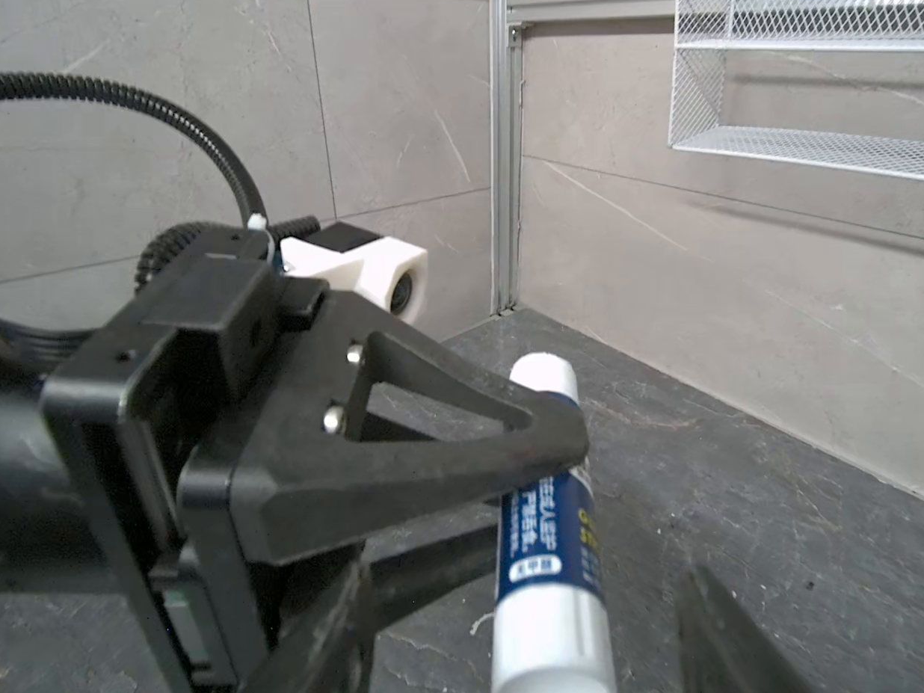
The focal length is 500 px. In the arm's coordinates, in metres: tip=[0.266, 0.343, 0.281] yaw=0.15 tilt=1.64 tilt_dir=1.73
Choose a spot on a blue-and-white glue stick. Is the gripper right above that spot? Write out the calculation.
Blue-and-white glue stick: pixel (552, 662)
Going straight down, the gripper lands at: (520, 635)
Gap right in the image ≈ 0.005 m
Gap up in the image ≈ -0.005 m
Image right, in the arm's axes = (cos(yaw), sin(yaw)) = (cos(0.15), sin(0.15)) = (0.989, 0.149)
Image up, in the arm's axes = (-sin(yaw), cos(yaw)) = (-0.149, 0.989)
Move = gap right * image right + gap up * image up = 0.005 * (0.989, 0.149) + (-0.005) * (-0.149, 0.989) = (0.006, -0.004) m
Target = tip + move = (0.266, 0.343) + (0.006, -0.004) = (0.272, 0.339) m
Length of the move = sqrt(0.006^2 + (-0.004)^2) = 0.007 m
Lined up (within 0.02 m)? 0.007 < 0.02, so yes
